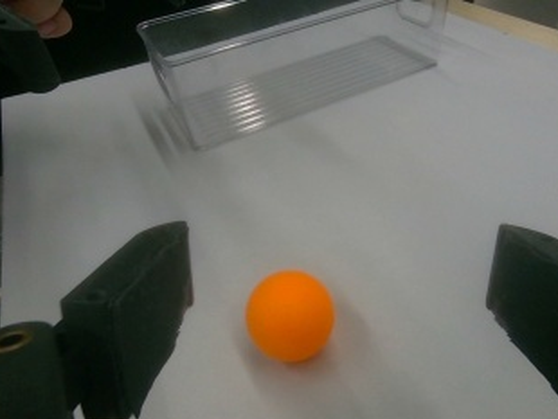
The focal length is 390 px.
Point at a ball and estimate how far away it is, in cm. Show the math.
Location: (288, 317)
Endpoints: (289, 270), (289, 364)
Apparent size = 364 - 270 = 94 px
Physical size ≈ 4.0 cm
Depth = focal length · physical size / apparent size = 390 · 4.0 / 94 = 16.6 cm
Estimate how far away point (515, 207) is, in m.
0.244
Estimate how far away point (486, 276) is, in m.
0.211
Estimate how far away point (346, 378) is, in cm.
17.9
